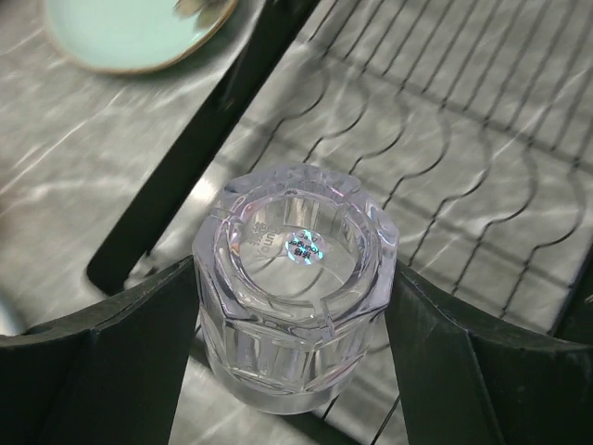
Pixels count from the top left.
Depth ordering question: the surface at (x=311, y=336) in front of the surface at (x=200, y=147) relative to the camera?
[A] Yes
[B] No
A
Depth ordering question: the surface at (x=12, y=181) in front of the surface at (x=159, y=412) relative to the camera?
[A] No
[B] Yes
A
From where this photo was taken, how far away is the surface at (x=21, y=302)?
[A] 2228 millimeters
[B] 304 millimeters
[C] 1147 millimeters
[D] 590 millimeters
B
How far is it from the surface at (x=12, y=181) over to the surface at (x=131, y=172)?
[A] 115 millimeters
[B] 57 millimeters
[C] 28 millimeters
A
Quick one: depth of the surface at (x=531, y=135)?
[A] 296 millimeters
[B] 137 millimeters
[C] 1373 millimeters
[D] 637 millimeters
A
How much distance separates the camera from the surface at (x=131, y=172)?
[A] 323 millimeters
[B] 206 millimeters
A
